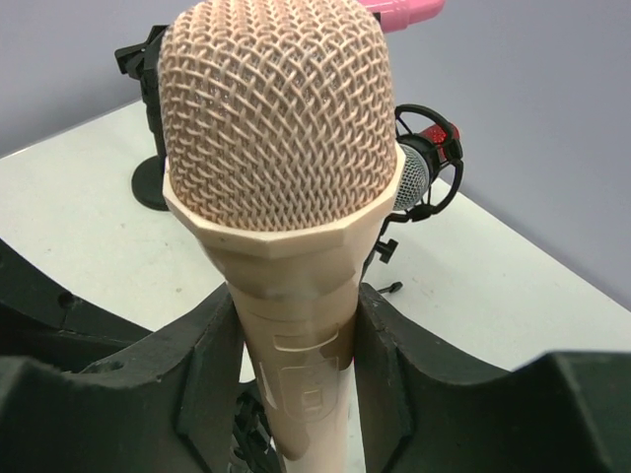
**Are the camera and the surface at (375, 405) less than 6.6 inches apart? Reply YES or NO.**
YES

**Estimate the distance from the camera to the surface at (169, 219). (Unit: inches) Leave out the unit.**
24.5

**What's the camera depth reading for the surface at (181, 380)? (Unit: inches) Leave out the unit.**
2.8

**Out of the surface at (348, 65) and the surface at (553, 308), which is closer in?**
surface at (348, 65)

**Find the distance between the surface at (395, 35) and the camera. (Unit: inches) Leave out the unit.**
26.6

